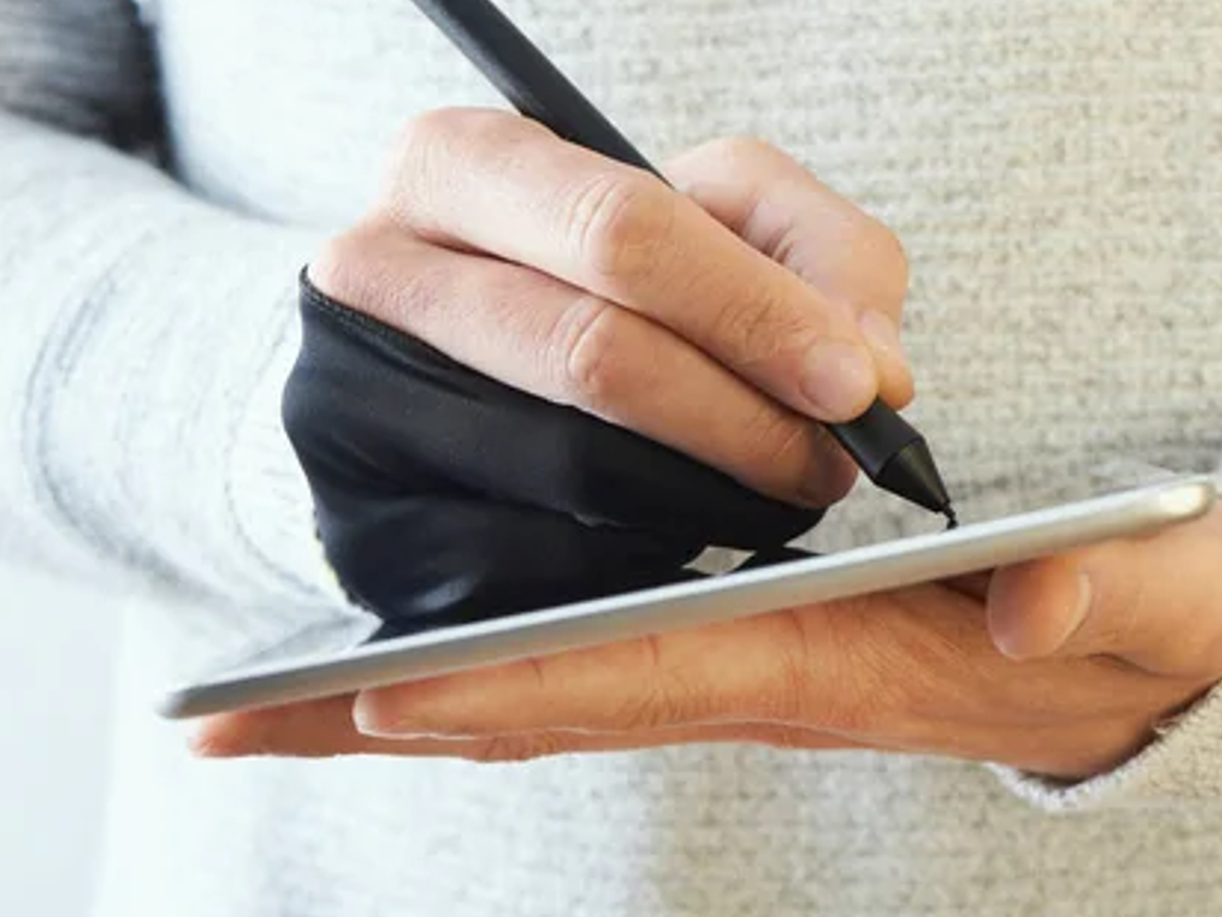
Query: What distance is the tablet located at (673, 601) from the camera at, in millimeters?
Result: 494 millimeters
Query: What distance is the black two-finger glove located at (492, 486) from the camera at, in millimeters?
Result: 568 millimeters
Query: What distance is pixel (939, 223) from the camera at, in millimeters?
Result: 719 millimeters
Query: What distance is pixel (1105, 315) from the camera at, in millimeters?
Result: 725 millimeters
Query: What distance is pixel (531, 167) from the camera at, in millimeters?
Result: 559 millimeters
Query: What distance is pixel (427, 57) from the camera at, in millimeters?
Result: 739 millimeters
